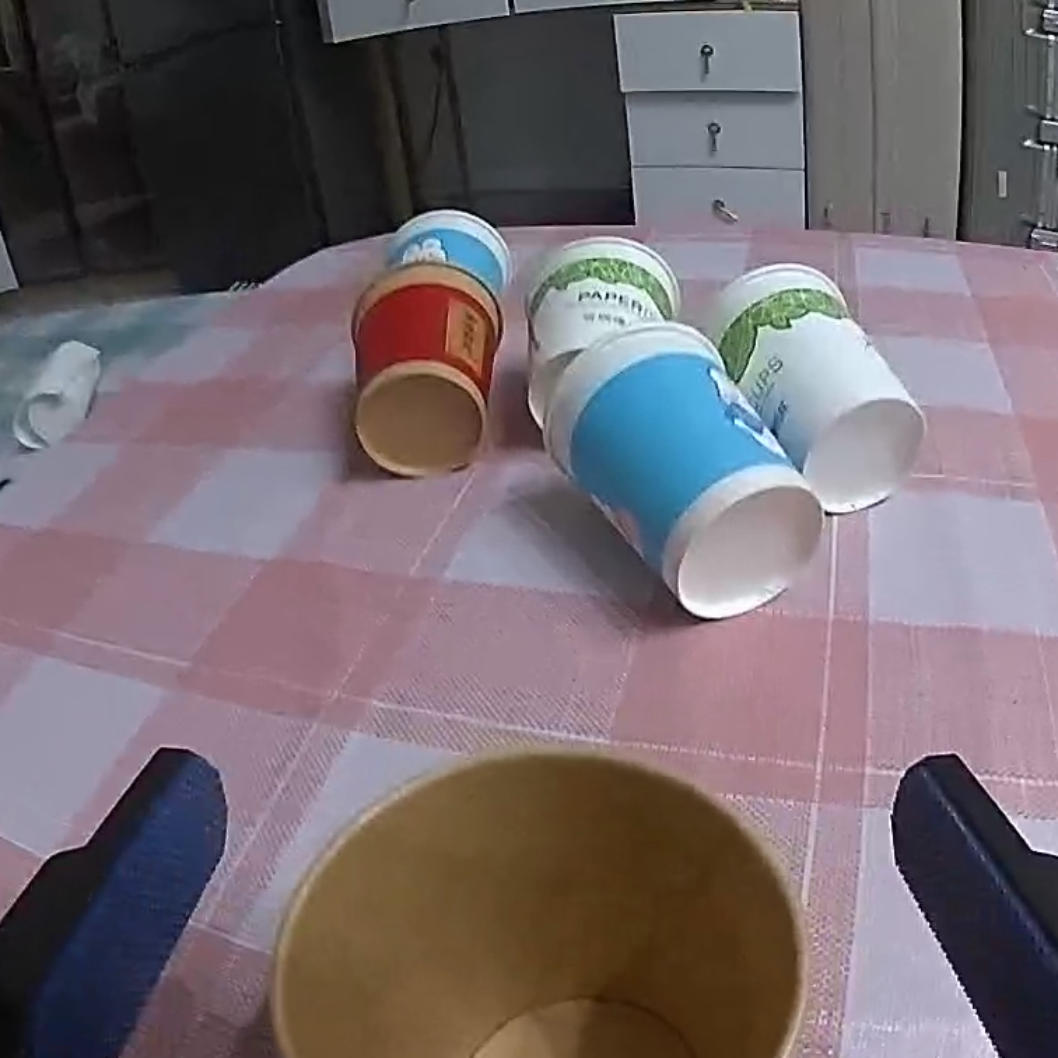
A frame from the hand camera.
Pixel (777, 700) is 0.0 cm above the tabletop.
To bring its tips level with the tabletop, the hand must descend 8.3 cm.
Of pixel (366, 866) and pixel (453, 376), pixel (453, 376) is lower.
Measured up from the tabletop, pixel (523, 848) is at 6.5 cm.
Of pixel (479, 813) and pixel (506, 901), pixel (479, 813) is higher.
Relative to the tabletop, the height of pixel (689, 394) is 6.1 cm.
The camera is 18.8 cm above the tabletop.
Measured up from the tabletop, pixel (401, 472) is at 0.0 cm.
